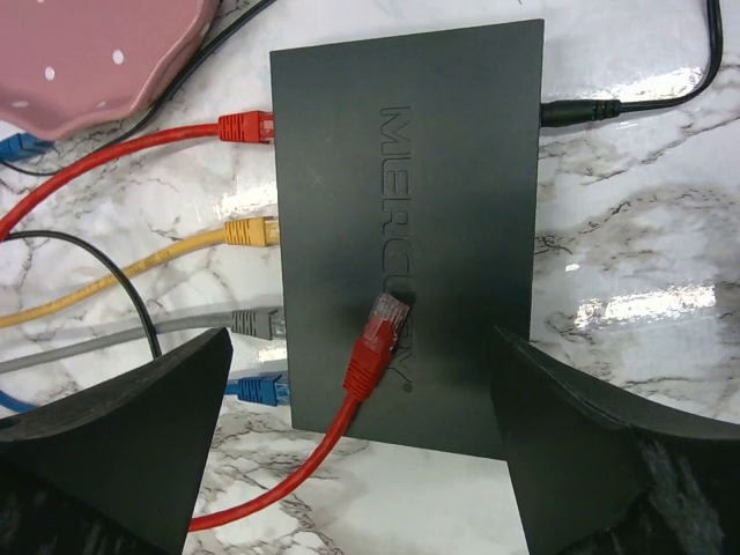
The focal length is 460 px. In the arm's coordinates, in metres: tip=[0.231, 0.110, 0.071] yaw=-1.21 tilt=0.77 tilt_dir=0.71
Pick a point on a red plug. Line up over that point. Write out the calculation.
Red plug: pixel (371, 359)
Spot straight below the gripper: (374, 324)
Offset right in the image ≈ -0.002 m
Offset up in the image ≈ -0.013 m
Image right, in the arm's axes = (cos(yaw), sin(yaw)) = (cos(-1.21), sin(-1.21)) = (0.353, -0.936)
Image up, in the arm's axes = (-sin(yaw), cos(yaw)) = (0.936, 0.353)
Move = offset right × image right + offset up × image up = -0.002 × (0.353, -0.936) + (-0.013) × (0.936, 0.353) = (-0.013, -0.003) m
Target = tip + move = (0.231, 0.110) + (-0.013, -0.003) = (0.218, 0.107) m
Distance to move = √((-0.013)² + (-0.003)²) = 0.013 m
Lined up already (within 0.02 m)? 0.013 < 0.02, so yes
